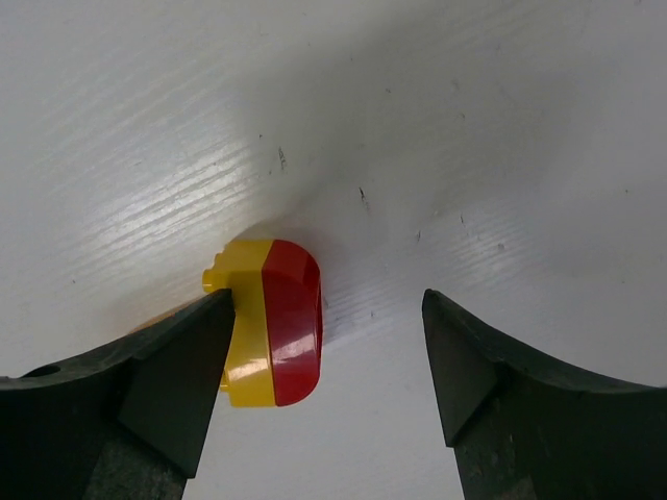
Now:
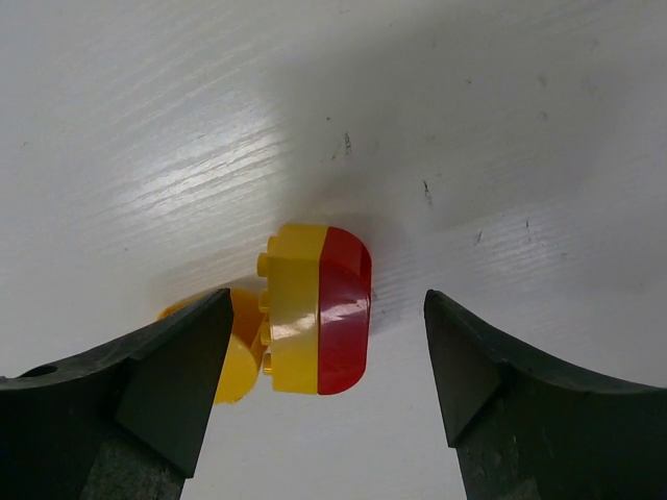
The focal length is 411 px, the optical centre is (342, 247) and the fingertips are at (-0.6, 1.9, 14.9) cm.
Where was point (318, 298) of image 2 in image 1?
[265, 309]
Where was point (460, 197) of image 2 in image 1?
[395, 200]
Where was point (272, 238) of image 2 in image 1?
[218, 255]
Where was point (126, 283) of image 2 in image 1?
[76, 317]
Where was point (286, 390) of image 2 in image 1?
[244, 405]
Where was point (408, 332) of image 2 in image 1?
[363, 337]
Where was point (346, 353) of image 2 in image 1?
[300, 362]
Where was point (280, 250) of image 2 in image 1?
[228, 265]
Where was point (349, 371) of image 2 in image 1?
[304, 379]
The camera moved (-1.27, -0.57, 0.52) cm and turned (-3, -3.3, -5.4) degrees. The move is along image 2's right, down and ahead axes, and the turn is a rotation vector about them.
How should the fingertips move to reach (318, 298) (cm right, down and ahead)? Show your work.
Match in image 1: (265, 309)
Lens distortion: small
Without the rotation = (265, 309) rotated by (3, 3.3, 5.4) degrees = (285, 280)
Shift in x = 285 - 318 = -33 px
Pixels from centre = 285 - 342 = -57 px
Depth = (focal length * move right - pixels from centre * move ahead) / shift = (411 * (-1.27) - (-57) * 0.52) / (-33) = (-521.97 - (-29.64)) / (-33) = -492.33 / (-33) = 14.9 cm
Right of the camera = (x - centre x) * depth / focal length = (318 - 342) * 14.9 / 411 = -0.9 cm
Down from the camera = (y - centre y) * depth / focal length = (298 - 247) * 14.9 / 411 = 1.8 cm
Offset = (right, down, depth) - fingertips = (-0.9, 1.8, 14.9) - (-0.6, 1.9, 14.9) = (-0.3, -0.1, 0.0) cm
Between the fingers? yes
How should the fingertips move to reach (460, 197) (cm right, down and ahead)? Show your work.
Match in image 1: (395, 200)
Lens distortion: small
Without the rotation = (395, 200) rotated by (3, 3.3, 5.4) degrees = (425, 184)
Shift in x = 425 - 460 = -35 px
Pixels from centre = 425 - 342 = 83 px
Depth = (focal length * move right - pixels from centre * move ahead) / shift = (411 * (-1.27) - 83 * 0.52) / (-35) = (-521.97 - 43.16) / (-35) = -565.13 / (-35) = 16.1 cm
Right of the camera = (x - centre x) * depth / focal length = (460 - 342) * 16.1 / 411 = 4.6 cm
Down from the camera = (y - centre y) * depth / focal length = (197 - 247) * 16.1 / 411 = -2.0 cm
Offset = (right, down, depth) - fingertips = (4.6, -2.0, 16.1) - (-0.6, 1.9, 14.9) = (5.2, -3.9, 1.2) cm
Between the fingers? no
